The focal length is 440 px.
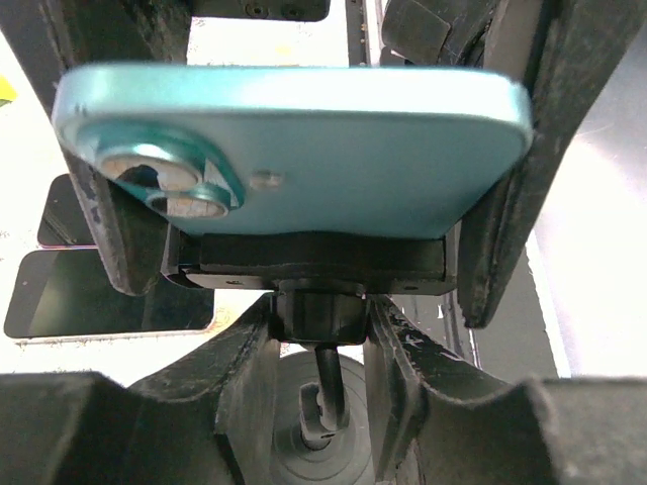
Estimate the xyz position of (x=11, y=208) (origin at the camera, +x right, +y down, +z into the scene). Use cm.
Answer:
(-26.0, -2.8, 36.5)

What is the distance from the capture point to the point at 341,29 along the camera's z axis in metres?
0.492

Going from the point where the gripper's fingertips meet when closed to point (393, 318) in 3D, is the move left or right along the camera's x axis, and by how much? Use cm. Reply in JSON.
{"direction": "right", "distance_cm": 1.7}

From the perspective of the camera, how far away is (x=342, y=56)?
1.544ft

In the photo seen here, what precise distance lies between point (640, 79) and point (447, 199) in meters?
0.529

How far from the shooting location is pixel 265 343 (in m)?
0.104

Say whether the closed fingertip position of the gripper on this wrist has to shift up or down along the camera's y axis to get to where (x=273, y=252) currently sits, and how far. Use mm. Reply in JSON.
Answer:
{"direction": "up", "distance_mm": 18}

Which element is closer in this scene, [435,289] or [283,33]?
[435,289]

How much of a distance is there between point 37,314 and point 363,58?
39.1 centimetres

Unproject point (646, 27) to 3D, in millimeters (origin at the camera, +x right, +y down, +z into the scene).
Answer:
(386, -257, 508)

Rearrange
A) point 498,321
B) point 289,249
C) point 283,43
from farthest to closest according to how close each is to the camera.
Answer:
1. point 283,43
2. point 498,321
3. point 289,249

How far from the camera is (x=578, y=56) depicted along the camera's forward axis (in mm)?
63

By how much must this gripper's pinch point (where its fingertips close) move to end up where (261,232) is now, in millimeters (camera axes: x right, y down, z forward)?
(-17, -23, -42)

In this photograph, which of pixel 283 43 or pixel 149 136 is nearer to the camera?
pixel 149 136

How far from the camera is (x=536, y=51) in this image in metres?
0.065

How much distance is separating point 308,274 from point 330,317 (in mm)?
14

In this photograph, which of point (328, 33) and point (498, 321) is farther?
point (328, 33)

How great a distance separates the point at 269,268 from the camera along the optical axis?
0.359ft

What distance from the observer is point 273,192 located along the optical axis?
83mm

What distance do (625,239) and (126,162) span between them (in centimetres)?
42.1

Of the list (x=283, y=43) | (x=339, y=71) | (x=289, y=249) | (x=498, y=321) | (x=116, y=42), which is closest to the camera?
(x=339, y=71)

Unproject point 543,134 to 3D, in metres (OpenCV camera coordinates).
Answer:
(0.035, -0.017, 0.069)

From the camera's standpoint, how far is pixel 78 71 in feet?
0.196

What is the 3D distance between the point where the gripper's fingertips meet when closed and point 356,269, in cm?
4.4

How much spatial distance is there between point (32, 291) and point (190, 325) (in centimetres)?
12.2

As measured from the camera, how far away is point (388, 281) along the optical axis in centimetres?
11.4

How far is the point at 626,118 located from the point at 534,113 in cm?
47.5
